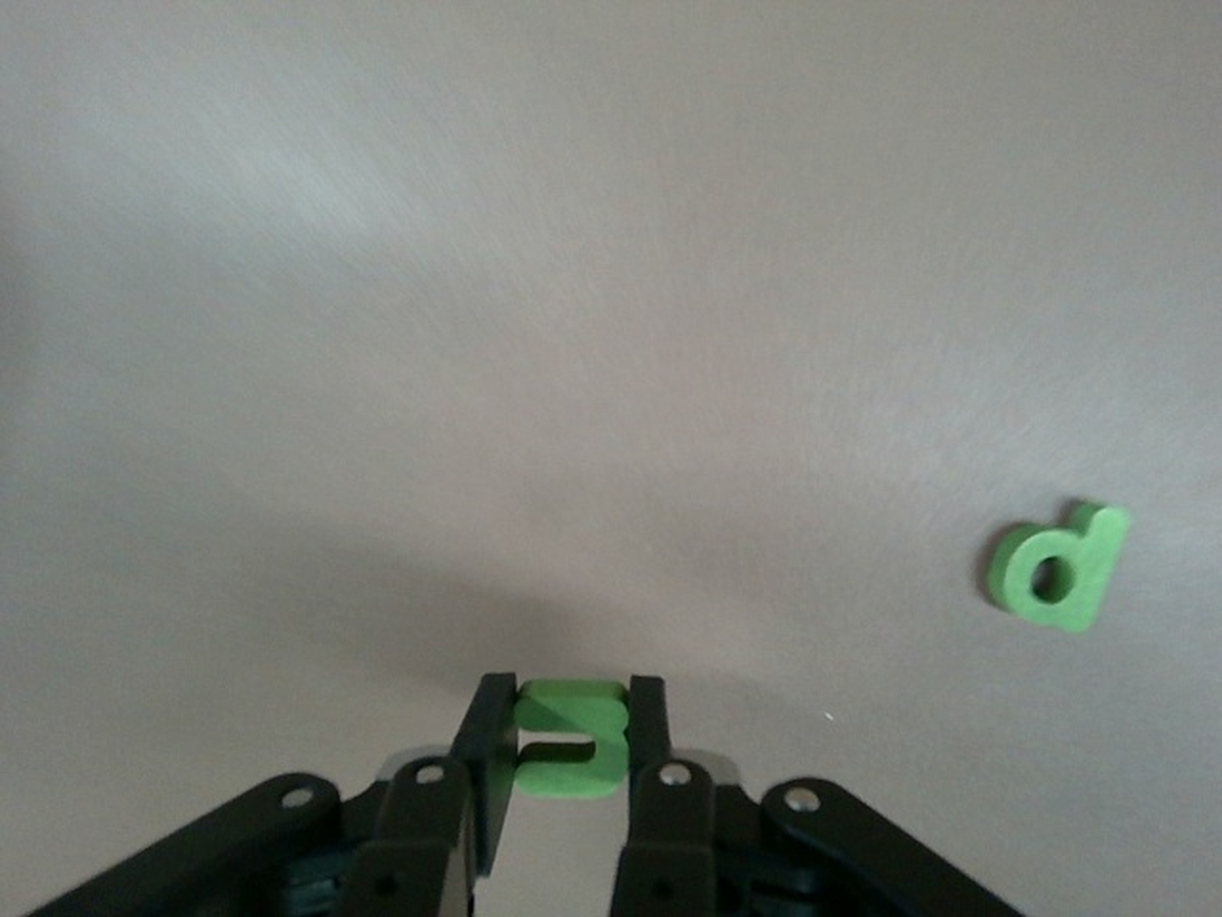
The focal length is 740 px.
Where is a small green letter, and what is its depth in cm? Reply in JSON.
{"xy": [1075, 558], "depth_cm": 17.9}
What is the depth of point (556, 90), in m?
0.177
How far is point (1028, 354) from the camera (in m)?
0.181
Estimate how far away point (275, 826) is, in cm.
10.3
